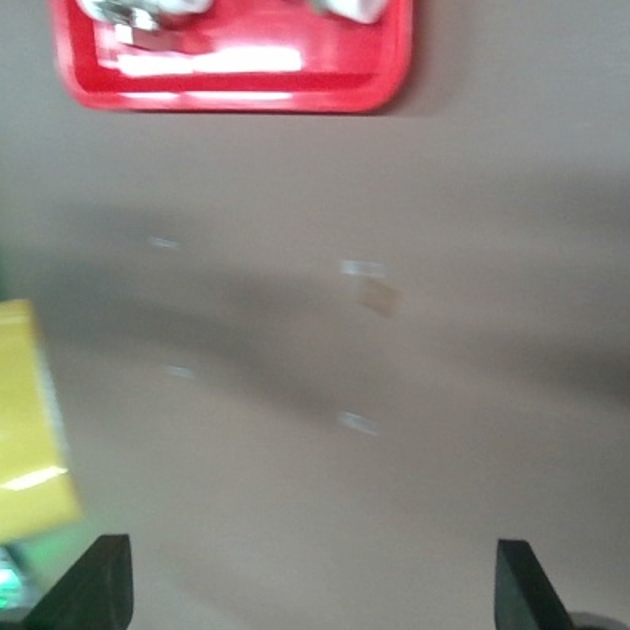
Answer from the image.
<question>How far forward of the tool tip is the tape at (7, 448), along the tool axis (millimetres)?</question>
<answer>146</answer>
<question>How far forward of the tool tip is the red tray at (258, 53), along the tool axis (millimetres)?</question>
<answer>324</answer>
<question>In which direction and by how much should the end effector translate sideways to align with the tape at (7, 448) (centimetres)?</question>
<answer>left: 16.6</answer>
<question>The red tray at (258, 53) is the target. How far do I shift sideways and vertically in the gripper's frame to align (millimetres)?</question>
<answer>left: 62 and up: 228</answer>
